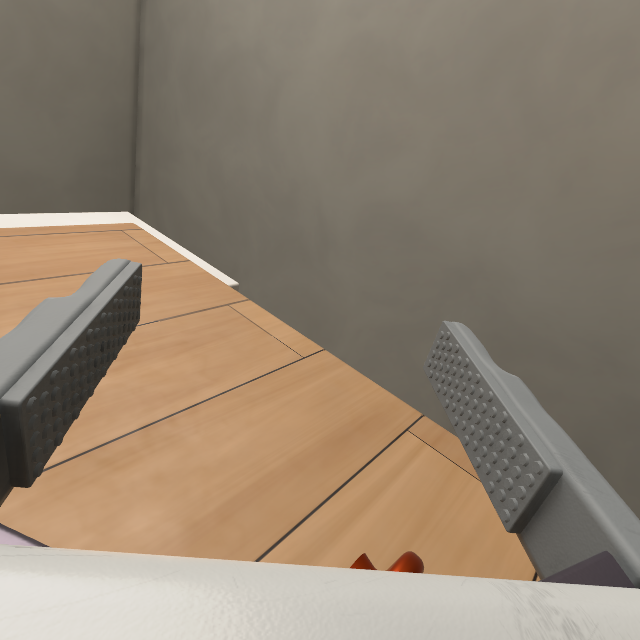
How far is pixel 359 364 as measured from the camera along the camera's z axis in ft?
4.940

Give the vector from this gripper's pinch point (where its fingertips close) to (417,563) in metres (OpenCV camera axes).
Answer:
(0.042, 0.084, -0.003)

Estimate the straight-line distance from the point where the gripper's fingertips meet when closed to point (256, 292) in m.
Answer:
1.659

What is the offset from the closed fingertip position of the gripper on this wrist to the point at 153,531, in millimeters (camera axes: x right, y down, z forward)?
(-111, 151, 148)

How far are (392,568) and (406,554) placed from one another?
10mm

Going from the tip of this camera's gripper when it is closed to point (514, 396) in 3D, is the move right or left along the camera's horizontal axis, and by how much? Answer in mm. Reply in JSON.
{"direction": "right", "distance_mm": 62}

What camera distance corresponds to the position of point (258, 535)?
0.310 metres

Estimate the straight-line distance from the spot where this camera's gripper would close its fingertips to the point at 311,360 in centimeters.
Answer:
39.7

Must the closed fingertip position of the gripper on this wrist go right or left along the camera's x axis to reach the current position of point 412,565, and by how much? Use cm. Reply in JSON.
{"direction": "right", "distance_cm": 4.0}

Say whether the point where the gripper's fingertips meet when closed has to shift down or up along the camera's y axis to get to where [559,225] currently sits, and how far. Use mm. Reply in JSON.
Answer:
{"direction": "up", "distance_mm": 234}

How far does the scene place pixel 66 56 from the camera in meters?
1.740

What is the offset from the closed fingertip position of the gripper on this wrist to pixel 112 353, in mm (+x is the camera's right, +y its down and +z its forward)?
(-50, 9, -31)

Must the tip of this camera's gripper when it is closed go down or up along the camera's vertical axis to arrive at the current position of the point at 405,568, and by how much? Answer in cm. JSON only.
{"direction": "down", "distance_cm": 8.3}

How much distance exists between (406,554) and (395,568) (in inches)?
0.39

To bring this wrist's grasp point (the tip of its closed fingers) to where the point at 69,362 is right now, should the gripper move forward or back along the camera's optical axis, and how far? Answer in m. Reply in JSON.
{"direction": "back", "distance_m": 0.057}

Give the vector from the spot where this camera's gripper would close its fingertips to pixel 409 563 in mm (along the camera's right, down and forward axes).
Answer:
(39, 83, -6)

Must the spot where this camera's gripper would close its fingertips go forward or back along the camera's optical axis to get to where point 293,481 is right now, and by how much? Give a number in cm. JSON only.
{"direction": "forward", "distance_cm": 21.6}

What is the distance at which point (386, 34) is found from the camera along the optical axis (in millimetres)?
1182

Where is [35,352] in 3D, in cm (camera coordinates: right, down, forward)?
(-5.7, 0.6, 8.2)

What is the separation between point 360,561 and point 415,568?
0.067 ft
